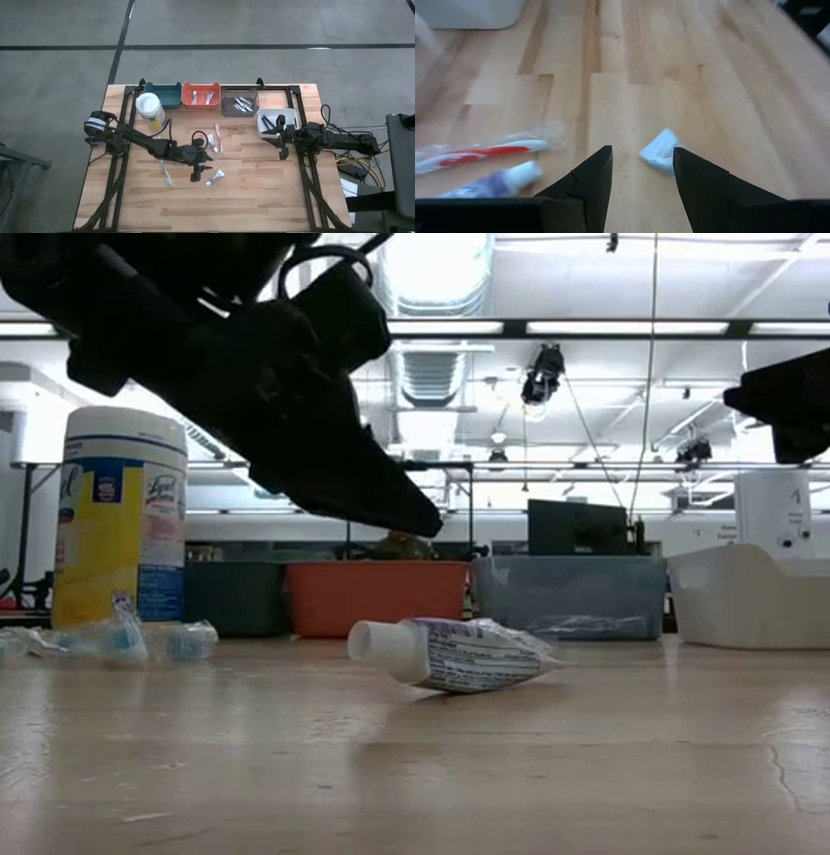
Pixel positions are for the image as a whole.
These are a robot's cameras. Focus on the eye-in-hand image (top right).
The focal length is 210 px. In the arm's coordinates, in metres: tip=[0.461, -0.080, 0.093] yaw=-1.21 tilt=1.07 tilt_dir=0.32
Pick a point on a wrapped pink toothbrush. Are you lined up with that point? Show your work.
Wrapped pink toothbrush: at (480, 154)
Spot straight below the gripper: (631, 203)
Gap right in the picture ~ -0.130 m
Gap up in the picture ~ 0.037 m
Picture right, in the arm's axes = (cos(yaw), sin(yaw)) = (cos(-1.21), sin(-1.21)) = (0.353, -0.936)
Picture up, in the arm's axes = (-sin(yaw), cos(yaw)) = (0.936, 0.353)
Move = gap right * picture right + gap up * picture up = -0.130 * (0.353, -0.936) + 0.037 * (0.936, 0.353) = (-0.011, 0.135) m
Target = tip + move = (0.461, -0.080) + (-0.011, 0.135) = (0.450, 0.055) m
Distance to move = sqrt((-0.011)**2 + 0.135**2) = 0.135 m
Lined up (within 0.02 m)? 0.135 >= 0.02, so no
